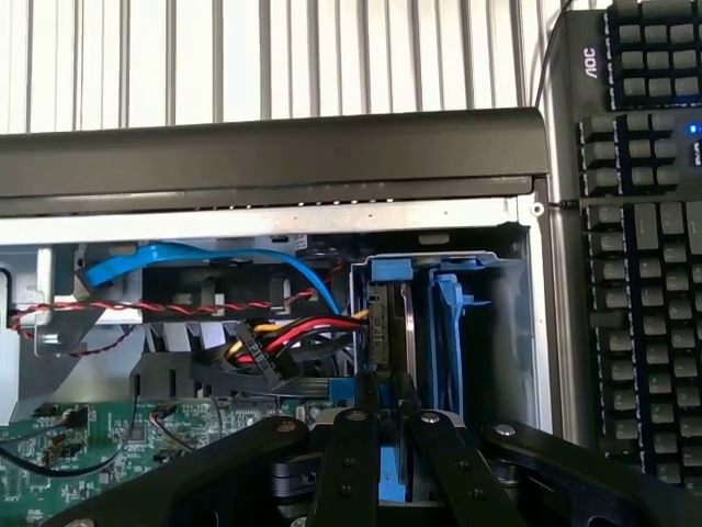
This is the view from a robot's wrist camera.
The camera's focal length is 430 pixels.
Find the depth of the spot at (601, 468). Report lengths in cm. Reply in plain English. The spot at (601, 468) has a depth from the camera of 8.7 centimeters.
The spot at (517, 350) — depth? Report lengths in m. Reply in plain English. The spot at (517, 350) has a depth from the camera of 0.196 meters.
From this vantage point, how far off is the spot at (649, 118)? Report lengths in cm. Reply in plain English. The distance from the camera to the spot at (649, 118) is 29.8 centimeters.
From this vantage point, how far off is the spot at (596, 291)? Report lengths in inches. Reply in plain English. The spot at (596, 291) lies at roughly 11.8 inches from the camera.
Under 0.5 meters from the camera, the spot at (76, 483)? Yes
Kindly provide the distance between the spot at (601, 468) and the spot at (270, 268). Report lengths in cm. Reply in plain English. In the real scene, the spot at (601, 468) and the spot at (270, 268) are separated by 17.5 centimeters, point to point.
